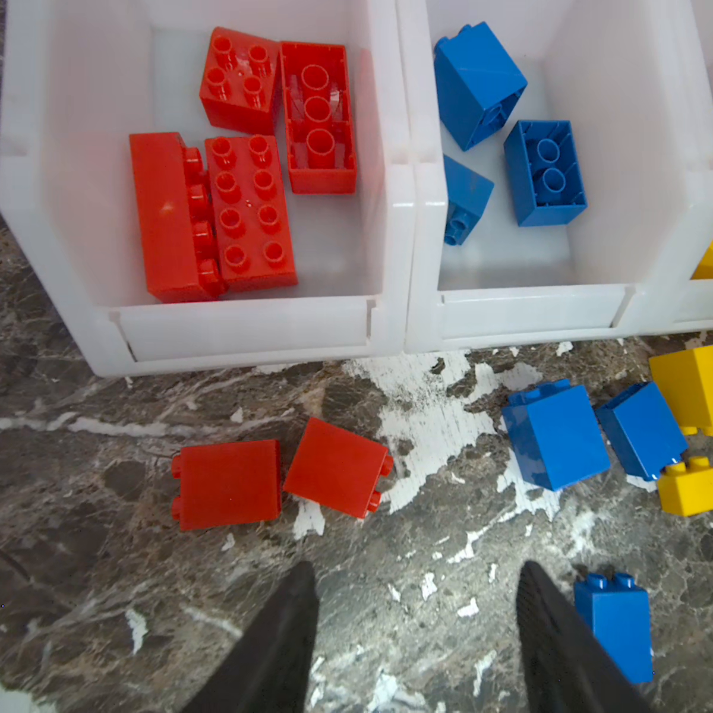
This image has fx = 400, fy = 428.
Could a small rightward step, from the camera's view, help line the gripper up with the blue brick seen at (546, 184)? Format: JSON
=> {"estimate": "yes"}
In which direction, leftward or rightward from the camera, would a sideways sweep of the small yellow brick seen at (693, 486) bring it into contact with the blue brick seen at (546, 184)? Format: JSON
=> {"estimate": "leftward"}
